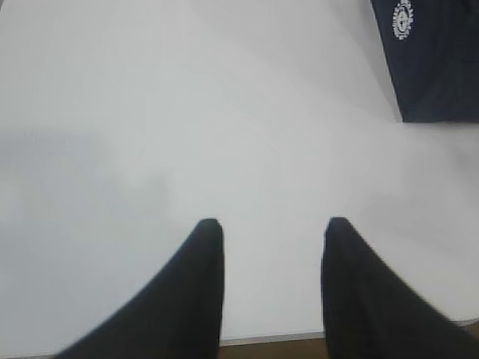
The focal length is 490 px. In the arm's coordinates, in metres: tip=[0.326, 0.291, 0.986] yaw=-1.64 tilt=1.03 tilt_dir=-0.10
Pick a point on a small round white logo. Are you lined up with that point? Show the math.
Small round white logo: at (405, 18)
Spot straight below the gripper: below the picture
Offset right in the picture ≈ 0.118 m
Offset up in the picture ≈ 0.276 m
Picture right, in the arm's axes = (cos(yaw), sin(yaw)) = (cos(-1.64), sin(-1.64)) = (-0.069, -0.998)
Picture up, in the arm's axes = (-sin(yaw), cos(yaw)) = (0.998, -0.069)
Move = offset right · picture right + offset up · picture up = 0.118 · (-0.069, -0.998) + 0.276 · (0.998, -0.069) = (0.267, -0.137) m
Goal = tip + move = (0.326, 0.291) + (0.267, -0.137) = (0.593, 0.154) m
Distance to move = √(0.267² + (-0.137)²) = 0.300 m
Lined up (within 0.02 m)? 0.300 ≥ 0.02, so no
